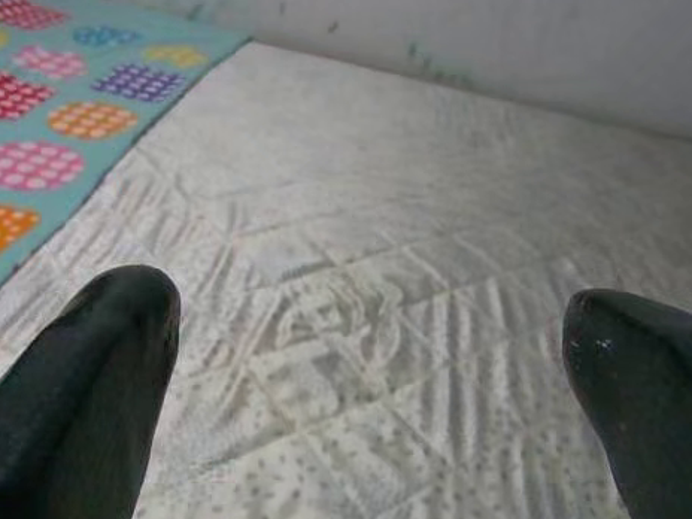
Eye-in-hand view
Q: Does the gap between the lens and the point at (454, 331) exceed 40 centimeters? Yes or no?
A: yes
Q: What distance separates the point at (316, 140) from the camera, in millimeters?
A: 996 millimeters, roughly.
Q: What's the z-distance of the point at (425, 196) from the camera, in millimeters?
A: Somewhere near 912 millimeters.
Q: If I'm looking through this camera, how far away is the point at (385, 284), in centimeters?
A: It's 71 centimeters away.
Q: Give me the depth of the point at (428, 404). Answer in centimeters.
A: It's roughly 57 centimeters from the lens.
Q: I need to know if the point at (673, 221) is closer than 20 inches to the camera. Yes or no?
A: no
